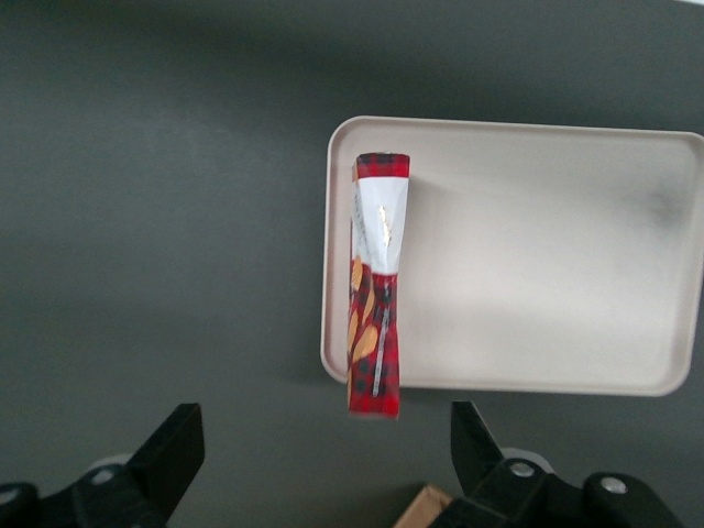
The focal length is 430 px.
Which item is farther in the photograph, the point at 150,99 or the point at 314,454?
the point at 314,454

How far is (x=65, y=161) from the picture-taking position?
425mm

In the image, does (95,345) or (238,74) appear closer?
(238,74)

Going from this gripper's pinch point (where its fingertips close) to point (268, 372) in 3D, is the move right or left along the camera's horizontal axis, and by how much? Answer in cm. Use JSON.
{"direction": "left", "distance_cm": 7.9}

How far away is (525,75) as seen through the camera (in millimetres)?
411

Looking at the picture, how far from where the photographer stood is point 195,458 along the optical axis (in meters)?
0.142

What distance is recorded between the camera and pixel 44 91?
1.367ft

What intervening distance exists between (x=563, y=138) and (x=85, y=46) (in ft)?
1.558

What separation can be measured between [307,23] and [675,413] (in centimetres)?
55.2

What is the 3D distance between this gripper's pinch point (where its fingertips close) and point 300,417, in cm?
31.4

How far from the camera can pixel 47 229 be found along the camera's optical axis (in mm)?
433

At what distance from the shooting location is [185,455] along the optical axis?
0.437 ft

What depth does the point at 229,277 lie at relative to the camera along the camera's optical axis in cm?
43.8

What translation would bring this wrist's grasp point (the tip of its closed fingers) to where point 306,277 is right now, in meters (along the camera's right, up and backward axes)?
(-0.038, 0.044, -0.274)

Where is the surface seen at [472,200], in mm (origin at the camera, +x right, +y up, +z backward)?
(117, 69, -425)

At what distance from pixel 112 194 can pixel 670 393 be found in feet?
2.020

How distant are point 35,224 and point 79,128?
0.109 meters

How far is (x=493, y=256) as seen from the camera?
16.99 inches

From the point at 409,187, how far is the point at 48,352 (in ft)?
1.363

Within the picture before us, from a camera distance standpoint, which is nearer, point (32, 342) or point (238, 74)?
point (238, 74)

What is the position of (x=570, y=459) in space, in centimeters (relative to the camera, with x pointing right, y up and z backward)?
(23.3, -20.6, -46.0)

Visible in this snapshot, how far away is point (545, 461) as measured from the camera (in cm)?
46.0

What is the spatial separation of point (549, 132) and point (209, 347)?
407mm

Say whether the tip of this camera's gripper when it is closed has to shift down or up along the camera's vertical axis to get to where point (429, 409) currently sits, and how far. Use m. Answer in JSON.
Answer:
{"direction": "down", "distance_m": 0.097}

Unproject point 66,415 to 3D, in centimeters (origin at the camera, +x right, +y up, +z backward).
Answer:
(-31.1, -15.7, -45.7)
